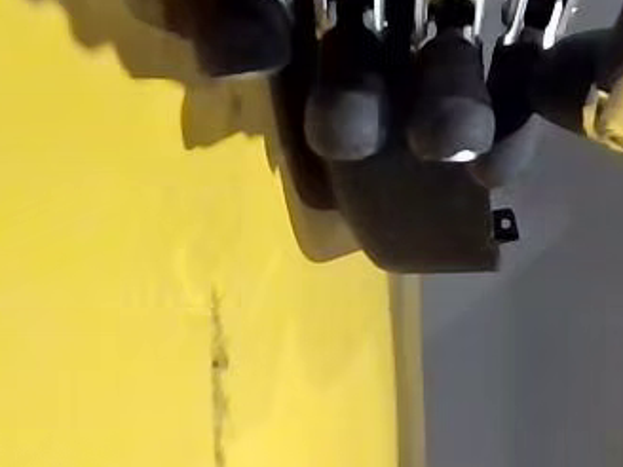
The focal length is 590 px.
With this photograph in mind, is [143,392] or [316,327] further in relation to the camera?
[316,327]

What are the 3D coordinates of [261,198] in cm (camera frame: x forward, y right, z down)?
(12.0, -1.0, -0.7)

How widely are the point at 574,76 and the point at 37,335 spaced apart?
8.2cm

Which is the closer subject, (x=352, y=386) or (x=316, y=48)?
(x=316, y=48)

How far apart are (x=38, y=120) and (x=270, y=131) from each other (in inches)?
2.40

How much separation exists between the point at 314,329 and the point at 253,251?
45 mm

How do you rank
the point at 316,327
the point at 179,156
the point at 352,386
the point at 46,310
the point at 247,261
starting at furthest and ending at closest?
the point at 352,386 > the point at 316,327 > the point at 247,261 > the point at 179,156 > the point at 46,310

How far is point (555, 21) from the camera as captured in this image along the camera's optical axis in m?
0.09

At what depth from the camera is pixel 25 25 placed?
0.06 meters

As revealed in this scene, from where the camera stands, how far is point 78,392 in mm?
74

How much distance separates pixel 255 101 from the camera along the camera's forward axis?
114mm

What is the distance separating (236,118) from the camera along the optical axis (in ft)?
0.35

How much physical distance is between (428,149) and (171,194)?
0.129ft

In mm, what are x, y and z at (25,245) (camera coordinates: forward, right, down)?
(65, -29, 1)

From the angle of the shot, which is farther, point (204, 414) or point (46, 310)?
point (204, 414)

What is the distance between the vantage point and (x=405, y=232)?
0.441 feet

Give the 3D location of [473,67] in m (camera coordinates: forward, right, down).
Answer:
(0.093, 0.027, -0.027)

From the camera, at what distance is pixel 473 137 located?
88 millimetres

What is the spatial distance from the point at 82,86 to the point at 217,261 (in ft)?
0.13

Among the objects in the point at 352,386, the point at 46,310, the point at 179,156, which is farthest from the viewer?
the point at 352,386

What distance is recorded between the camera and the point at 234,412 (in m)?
0.11

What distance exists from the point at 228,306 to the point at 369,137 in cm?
3.9

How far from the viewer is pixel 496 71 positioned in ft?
0.34
